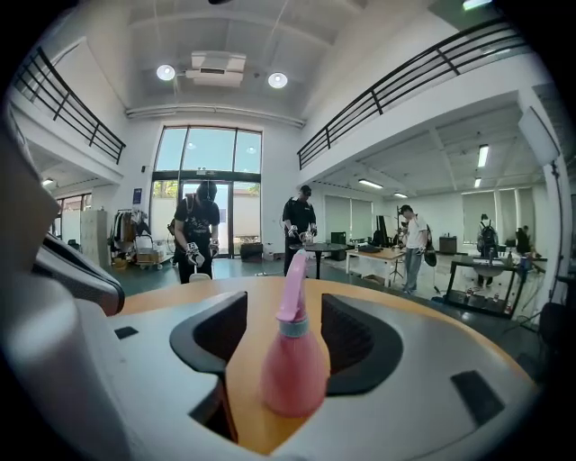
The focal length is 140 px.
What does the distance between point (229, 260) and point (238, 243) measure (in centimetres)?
53.8

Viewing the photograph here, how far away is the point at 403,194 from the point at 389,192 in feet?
1.871

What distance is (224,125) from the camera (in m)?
3.264

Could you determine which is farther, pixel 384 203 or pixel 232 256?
pixel 384 203

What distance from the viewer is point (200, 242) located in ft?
3.773

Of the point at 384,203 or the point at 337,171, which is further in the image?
the point at 384,203

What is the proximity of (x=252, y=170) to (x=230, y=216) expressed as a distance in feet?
4.797

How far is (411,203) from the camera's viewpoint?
4.322 meters

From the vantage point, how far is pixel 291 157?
3876 millimetres

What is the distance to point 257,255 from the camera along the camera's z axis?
3293mm

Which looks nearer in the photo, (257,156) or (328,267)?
(328,267)

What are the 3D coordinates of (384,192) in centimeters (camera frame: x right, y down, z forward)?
(380.5, -147.5, 455.0)

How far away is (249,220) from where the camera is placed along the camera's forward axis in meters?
3.704

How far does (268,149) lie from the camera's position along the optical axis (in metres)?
3.630

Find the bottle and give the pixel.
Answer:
[295, 364]

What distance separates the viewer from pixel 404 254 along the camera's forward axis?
199.9 cm

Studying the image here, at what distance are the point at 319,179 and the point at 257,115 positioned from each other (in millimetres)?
2691

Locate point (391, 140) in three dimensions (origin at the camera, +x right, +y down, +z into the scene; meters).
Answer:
(1.458, -1.266, 1.427)
